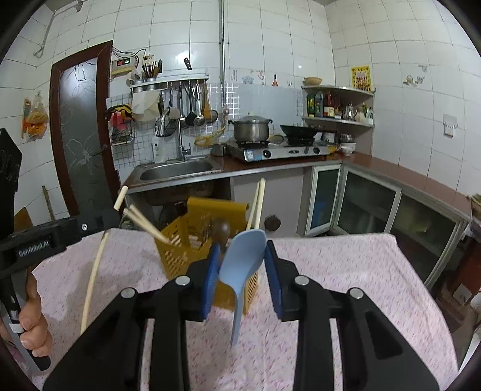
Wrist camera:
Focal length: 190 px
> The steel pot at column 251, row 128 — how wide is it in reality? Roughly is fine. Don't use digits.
twenty-three centimetres
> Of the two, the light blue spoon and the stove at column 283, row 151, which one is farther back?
the stove
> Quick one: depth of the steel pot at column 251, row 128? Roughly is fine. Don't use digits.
one hundred thirteen centimetres
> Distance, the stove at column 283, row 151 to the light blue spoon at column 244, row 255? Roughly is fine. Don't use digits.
one hundred eleven centimetres
